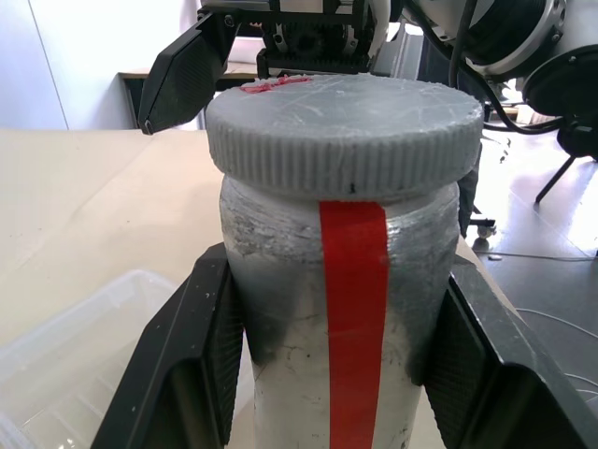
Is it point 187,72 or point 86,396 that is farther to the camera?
point 86,396

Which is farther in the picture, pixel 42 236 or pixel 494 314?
pixel 42 236

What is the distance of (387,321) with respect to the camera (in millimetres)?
62

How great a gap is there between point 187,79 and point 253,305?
0.096 m

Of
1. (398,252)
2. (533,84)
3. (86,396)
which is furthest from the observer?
(533,84)

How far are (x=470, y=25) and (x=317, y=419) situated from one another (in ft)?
0.835

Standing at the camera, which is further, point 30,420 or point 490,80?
point 490,80

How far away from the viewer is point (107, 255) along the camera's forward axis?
28.6cm

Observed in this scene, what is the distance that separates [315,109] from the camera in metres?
0.062

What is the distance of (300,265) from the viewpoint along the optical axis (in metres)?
0.059

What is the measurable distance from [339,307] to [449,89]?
49 mm

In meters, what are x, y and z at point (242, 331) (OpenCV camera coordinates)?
(-0.012, 0.023, 0.081)

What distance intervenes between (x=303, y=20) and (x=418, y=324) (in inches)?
5.38

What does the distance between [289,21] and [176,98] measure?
6.3 cm

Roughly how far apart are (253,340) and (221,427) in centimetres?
1.7

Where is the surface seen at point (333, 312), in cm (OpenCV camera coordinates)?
(0.6, 1.4, 6.2)

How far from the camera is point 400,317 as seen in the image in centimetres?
6.3

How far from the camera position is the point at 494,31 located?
0.234m

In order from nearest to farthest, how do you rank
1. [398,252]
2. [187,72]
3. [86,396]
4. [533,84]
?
[398,252] < [187,72] < [86,396] < [533,84]

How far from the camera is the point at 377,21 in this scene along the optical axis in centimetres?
16.0

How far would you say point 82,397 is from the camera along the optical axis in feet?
0.585

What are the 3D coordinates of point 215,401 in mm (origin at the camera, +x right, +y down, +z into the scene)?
(-15, 31, 64)

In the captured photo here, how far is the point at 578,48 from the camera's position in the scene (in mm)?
237
